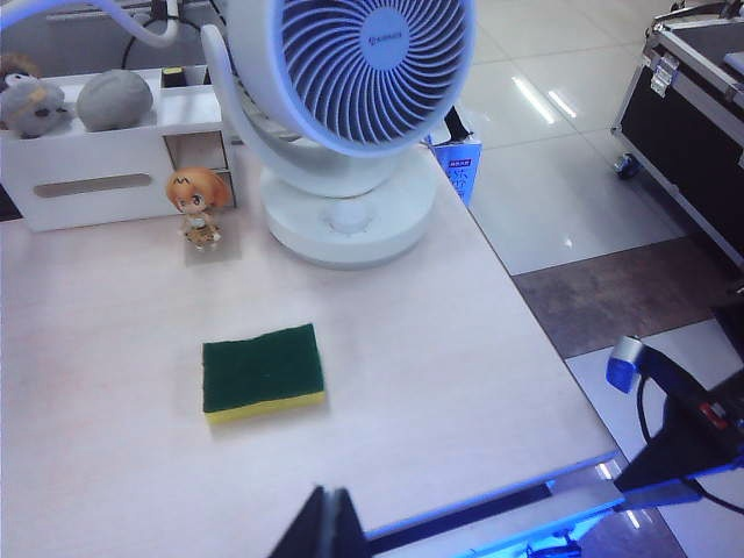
Determine whether the gripper is lined up with the white fan at (349, 83) to a tolerance of 0.53 inches. True or false?
false
From the tips of the fingers, how far forward along the approach axis is the white fan at (349, 83)?
about 15.5 inches
lateral offset of the cleaning sponge at (262, 372) from the gripper fingers?
3.9 inches to the left
How far does the arm still need to advance before the fingertips are even with the cleaning sponge at (262, 372)?
about 11.9 inches
